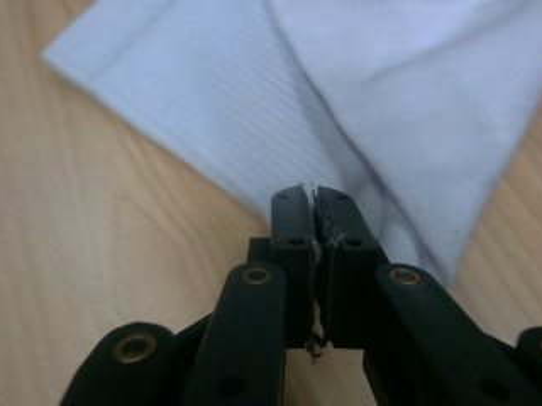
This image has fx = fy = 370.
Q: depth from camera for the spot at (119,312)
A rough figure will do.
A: About 11 cm
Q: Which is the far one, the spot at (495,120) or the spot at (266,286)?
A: The spot at (495,120)
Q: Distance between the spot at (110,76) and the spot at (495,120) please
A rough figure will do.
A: About 13 cm
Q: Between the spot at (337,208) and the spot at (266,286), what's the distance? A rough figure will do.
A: About 3 cm
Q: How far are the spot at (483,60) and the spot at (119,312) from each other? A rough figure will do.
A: About 15 cm
